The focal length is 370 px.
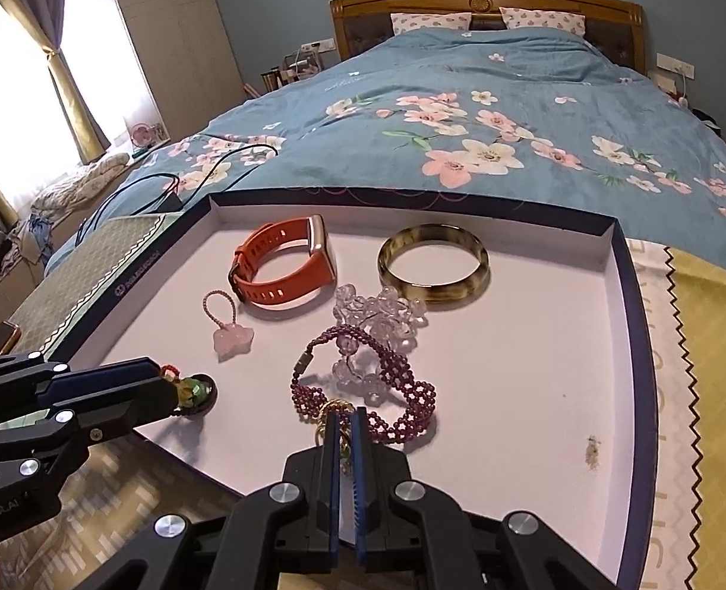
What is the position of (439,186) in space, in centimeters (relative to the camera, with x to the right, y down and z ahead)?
(8.9, -12.6, 40.5)

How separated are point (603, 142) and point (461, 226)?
24.49 inches

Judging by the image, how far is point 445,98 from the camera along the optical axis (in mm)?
653

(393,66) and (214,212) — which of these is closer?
(214,212)

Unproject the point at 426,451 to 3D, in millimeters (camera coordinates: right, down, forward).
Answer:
(25, 59, 129)

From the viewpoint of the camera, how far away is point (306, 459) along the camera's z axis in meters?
0.091

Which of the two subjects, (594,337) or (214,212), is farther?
(214,212)

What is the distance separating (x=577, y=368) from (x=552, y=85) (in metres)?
1.151

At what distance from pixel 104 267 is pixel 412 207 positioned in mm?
301

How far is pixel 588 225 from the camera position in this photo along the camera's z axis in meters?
0.179

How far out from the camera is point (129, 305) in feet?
0.720

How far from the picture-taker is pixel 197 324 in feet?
0.675

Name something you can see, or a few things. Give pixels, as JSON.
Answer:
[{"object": "purple beaded bracelet", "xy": [399, 403]}]

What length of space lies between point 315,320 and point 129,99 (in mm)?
2671

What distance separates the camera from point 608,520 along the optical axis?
9.0 centimetres

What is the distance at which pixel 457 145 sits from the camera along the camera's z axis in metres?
0.472

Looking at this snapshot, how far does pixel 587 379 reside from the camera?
13.7cm

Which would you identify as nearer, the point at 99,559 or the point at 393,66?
the point at 99,559
